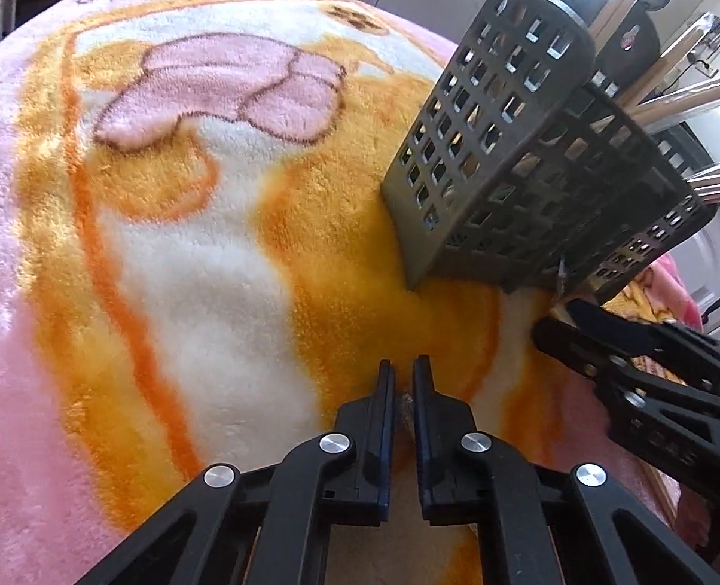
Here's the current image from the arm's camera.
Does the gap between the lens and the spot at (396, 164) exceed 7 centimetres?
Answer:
yes
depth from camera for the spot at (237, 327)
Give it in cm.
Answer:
11.5 centimetres
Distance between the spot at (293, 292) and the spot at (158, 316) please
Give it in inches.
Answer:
1.9 inches
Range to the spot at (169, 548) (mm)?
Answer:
52 millimetres
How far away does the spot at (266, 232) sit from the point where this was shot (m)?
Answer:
0.139 metres
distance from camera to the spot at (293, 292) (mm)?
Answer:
130 millimetres
